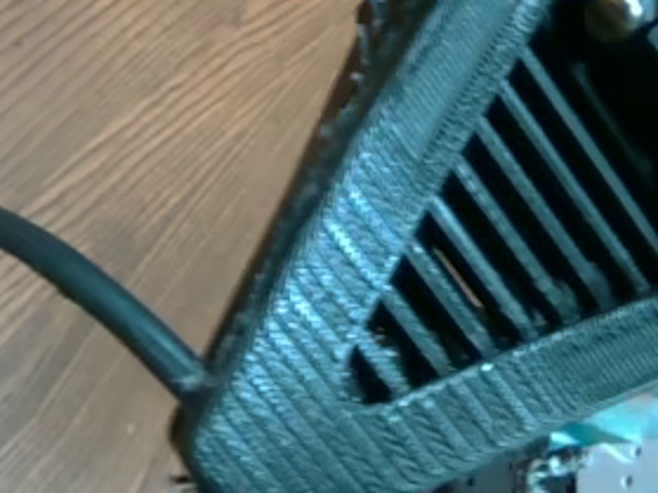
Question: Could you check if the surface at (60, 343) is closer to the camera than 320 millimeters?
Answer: no

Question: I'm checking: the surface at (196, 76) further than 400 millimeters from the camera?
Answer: yes

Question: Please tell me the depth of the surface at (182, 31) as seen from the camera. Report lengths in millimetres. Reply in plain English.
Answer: Depth: 653 millimeters.

